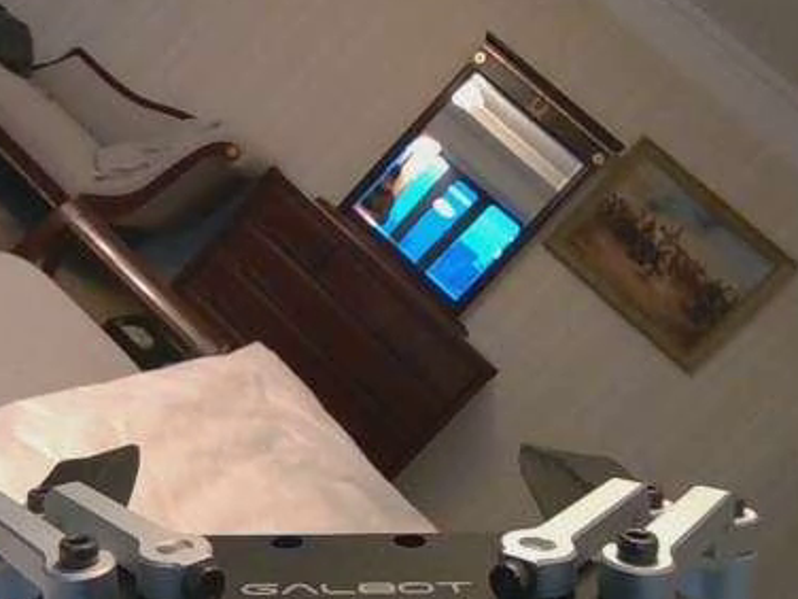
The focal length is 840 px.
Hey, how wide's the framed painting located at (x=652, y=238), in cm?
80.5 centimetres
